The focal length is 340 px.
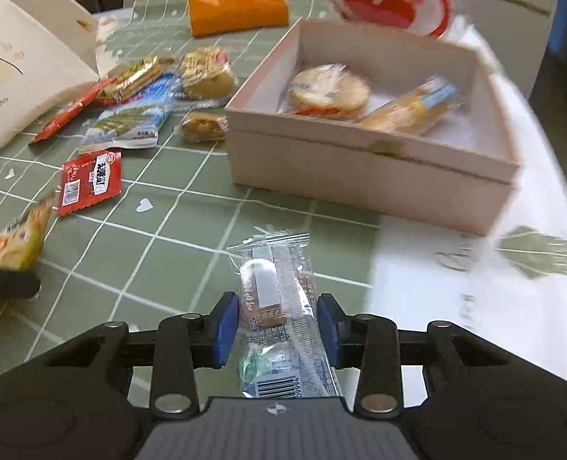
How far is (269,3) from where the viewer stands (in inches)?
17.80

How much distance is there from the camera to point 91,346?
7.6cm

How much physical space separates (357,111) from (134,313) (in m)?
0.251

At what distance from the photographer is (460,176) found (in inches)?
7.76

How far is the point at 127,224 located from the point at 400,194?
0.648 feet

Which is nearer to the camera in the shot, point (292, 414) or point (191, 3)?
point (292, 414)

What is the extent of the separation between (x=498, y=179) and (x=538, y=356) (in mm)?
116

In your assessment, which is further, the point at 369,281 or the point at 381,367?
the point at 369,281

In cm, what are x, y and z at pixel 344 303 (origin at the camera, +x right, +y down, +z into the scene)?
(3.6, 4.4, 20.1)

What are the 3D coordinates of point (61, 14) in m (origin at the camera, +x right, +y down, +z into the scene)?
(-0.443, -0.427, 0.491)

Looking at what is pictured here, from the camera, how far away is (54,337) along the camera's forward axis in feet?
0.619

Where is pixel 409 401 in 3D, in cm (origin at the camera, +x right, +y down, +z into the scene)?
(6.4, 8.8, 15.5)

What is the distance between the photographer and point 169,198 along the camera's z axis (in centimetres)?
26.0

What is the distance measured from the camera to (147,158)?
11.56 inches

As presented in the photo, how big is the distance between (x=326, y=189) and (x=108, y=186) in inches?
6.94

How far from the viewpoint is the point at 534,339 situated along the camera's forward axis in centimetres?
17.1

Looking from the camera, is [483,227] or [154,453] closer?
[154,453]

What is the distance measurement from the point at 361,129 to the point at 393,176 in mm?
38

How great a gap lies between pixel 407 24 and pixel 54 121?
0.467 meters

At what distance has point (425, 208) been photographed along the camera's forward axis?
224 mm

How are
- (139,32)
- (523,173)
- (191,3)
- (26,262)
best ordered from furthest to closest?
(139,32), (191,3), (523,173), (26,262)

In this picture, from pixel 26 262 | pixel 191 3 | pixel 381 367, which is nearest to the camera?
pixel 381 367

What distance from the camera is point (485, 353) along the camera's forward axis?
0.231 feet
